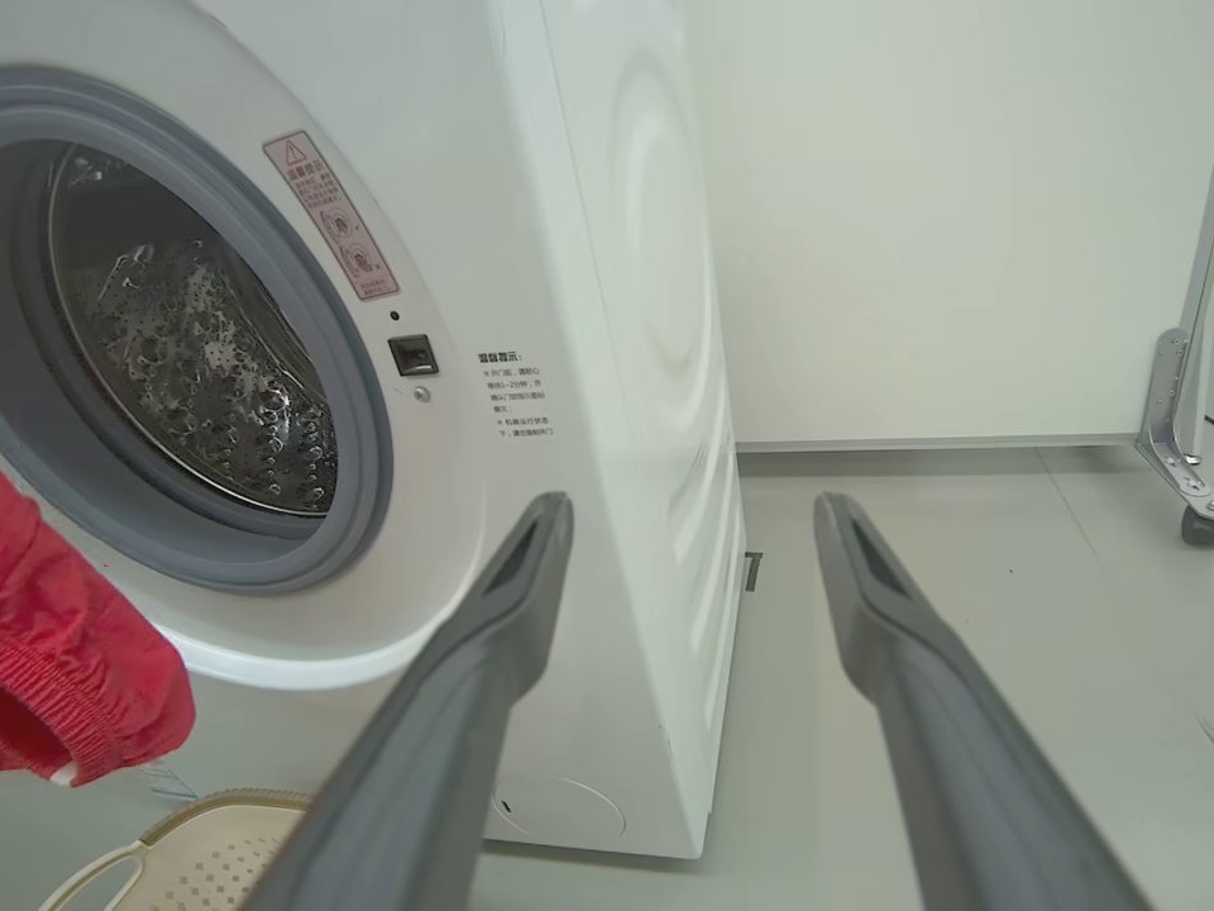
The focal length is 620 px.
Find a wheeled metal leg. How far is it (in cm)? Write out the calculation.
Location: (1207, 514)
Opposite edges: (1154, 357), (1201, 544)
Apparent size = sqrt((1201 - 1154)^2 + (544 - 357)^2) = 193 px
True size: about 24.3 cm
Depth = focal length * true size / apparent size = 620 * 24.3 / 193 = 78.1 cm
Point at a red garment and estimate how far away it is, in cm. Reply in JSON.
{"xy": [20, 672], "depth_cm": 21.6}
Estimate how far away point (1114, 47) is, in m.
0.61
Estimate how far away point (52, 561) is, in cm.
23.1
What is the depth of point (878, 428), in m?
0.91
